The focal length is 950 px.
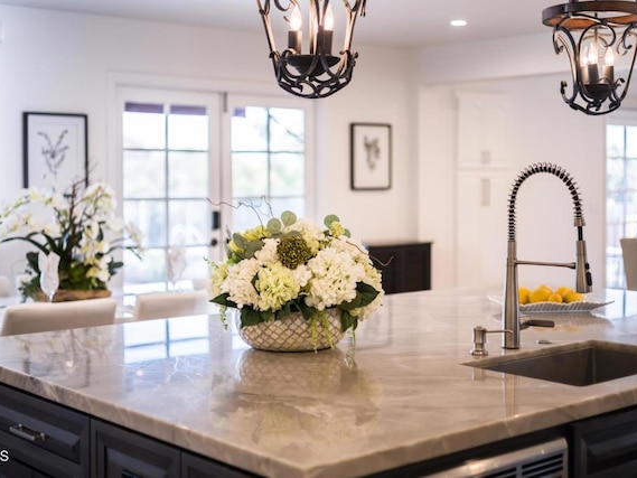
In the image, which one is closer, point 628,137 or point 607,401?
point 607,401

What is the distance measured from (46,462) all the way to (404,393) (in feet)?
2.90

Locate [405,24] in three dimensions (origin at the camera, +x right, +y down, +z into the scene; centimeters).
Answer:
(62, -152, 674)

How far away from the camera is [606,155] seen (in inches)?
335

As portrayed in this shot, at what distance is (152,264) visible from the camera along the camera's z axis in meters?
6.67

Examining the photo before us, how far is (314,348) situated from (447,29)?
4.97m

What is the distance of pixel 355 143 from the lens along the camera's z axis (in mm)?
7742

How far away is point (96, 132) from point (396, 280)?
2740 mm

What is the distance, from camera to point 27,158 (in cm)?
608

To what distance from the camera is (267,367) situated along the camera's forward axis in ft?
7.54

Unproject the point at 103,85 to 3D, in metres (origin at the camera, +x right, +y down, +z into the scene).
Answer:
(-1.44, -1.03, 6.38)

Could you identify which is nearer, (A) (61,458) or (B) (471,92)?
(A) (61,458)

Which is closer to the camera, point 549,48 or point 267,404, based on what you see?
point 267,404

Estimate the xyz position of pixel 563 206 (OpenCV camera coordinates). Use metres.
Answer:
(2.25, -0.30, 8.73)

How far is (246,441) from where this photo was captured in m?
1.65

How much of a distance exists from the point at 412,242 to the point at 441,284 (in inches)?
25.6

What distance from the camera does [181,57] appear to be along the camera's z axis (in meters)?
6.75

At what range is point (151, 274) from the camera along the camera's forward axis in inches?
263

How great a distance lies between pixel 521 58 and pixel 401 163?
1.41 meters

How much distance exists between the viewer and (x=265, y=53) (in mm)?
7223

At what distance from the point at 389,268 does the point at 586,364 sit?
5083 millimetres

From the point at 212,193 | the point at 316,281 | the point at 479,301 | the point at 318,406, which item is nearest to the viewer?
the point at 318,406

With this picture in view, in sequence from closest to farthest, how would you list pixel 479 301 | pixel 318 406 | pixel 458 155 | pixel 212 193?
pixel 318 406 → pixel 479 301 → pixel 212 193 → pixel 458 155
